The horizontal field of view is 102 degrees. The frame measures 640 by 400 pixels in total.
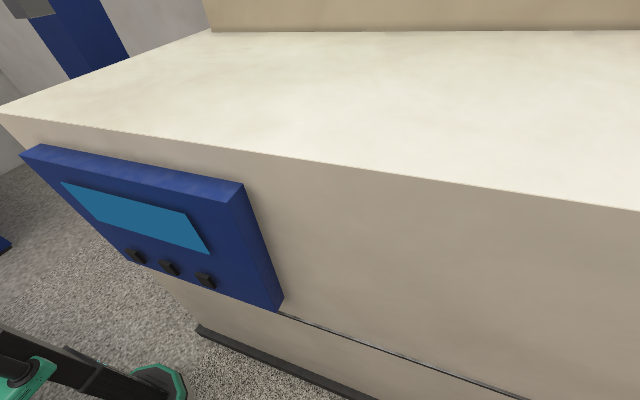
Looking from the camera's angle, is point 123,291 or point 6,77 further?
point 6,77

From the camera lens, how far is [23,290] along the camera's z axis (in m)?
2.621

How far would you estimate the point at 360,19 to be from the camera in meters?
1.214

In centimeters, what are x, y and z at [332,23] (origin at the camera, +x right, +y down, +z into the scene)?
(6.1, -85.9, 126.4)

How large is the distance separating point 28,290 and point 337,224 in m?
3.691

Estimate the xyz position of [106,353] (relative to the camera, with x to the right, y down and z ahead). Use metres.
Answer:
(-1.749, 1.258, 2.127)

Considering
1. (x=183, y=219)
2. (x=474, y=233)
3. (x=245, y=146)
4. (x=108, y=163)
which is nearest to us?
(x=474, y=233)

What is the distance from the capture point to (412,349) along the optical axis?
3.130 ft

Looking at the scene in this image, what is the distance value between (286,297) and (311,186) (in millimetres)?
651

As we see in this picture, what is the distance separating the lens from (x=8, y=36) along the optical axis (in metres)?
3.452

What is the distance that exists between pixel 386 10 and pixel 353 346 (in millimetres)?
1505

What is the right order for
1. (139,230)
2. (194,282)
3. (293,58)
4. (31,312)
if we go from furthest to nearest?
(31,312), (194,282), (293,58), (139,230)

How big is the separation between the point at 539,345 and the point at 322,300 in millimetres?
615

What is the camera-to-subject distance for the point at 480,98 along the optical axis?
644 mm

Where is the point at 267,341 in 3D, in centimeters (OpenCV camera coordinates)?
(-33.8, 91.2, 167.3)

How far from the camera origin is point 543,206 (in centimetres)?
40.5

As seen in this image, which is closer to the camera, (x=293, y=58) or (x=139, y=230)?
(x=139, y=230)

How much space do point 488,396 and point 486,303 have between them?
693 millimetres

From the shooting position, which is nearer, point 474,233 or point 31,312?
point 474,233

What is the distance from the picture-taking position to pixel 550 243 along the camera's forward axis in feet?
1.461

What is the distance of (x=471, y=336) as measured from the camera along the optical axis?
0.746 metres

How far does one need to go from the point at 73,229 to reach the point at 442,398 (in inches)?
163.79

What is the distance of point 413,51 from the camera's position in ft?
3.149
